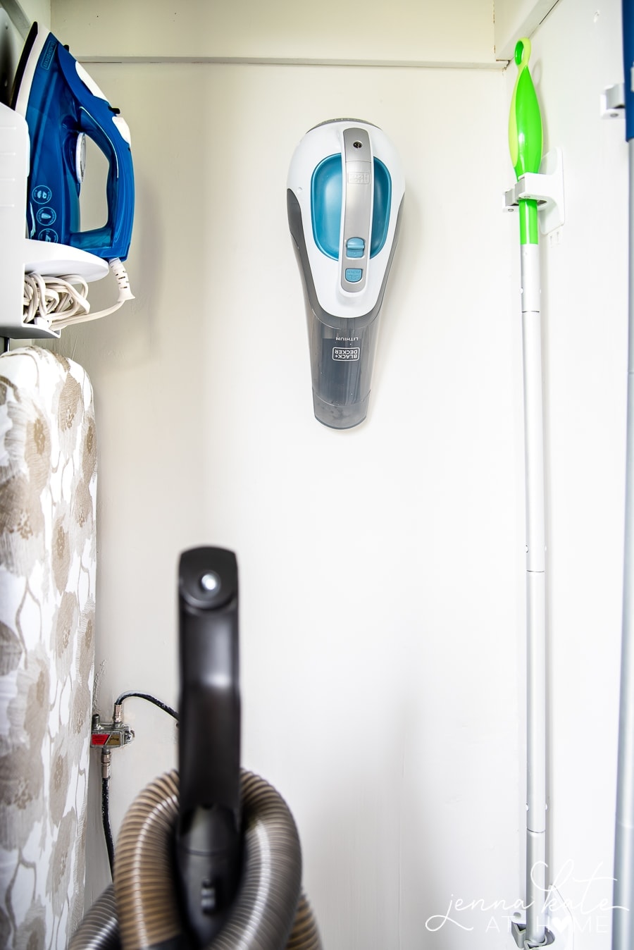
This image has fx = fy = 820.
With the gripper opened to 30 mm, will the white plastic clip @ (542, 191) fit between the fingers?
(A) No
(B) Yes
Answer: A
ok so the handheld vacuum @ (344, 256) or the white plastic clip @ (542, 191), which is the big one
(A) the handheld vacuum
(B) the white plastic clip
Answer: A
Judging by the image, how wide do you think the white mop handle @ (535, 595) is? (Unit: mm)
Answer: 26 mm
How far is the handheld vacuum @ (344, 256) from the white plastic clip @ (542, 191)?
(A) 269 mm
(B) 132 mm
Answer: A
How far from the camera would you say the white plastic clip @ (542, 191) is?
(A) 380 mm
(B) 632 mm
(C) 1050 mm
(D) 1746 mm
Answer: C
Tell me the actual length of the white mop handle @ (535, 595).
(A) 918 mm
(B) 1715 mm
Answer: A
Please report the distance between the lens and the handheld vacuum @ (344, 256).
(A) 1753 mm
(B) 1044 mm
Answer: B
